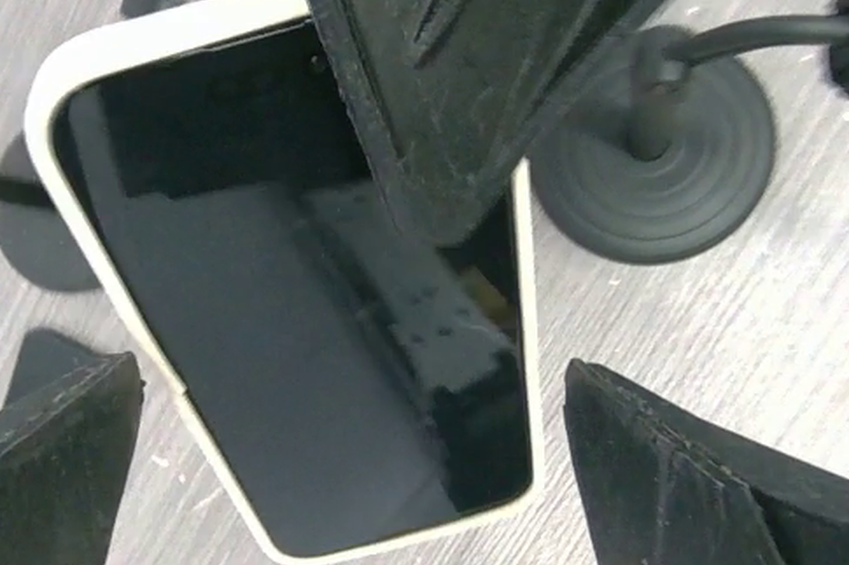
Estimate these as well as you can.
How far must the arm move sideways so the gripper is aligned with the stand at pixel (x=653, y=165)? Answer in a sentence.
With respect to the gripper tips, the lateral displacement of the stand at pixel (x=653, y=165) is 14.0 centimeters right.
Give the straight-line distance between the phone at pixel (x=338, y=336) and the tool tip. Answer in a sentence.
The distance from the fingertips to the phone at pixel (x=338, y=336) is 0.7 centimeters.
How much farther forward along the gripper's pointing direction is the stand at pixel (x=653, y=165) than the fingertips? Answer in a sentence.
To be level with the stand at pixel (x=653, y=165), the gripper must still advance 18.4 centimeters.
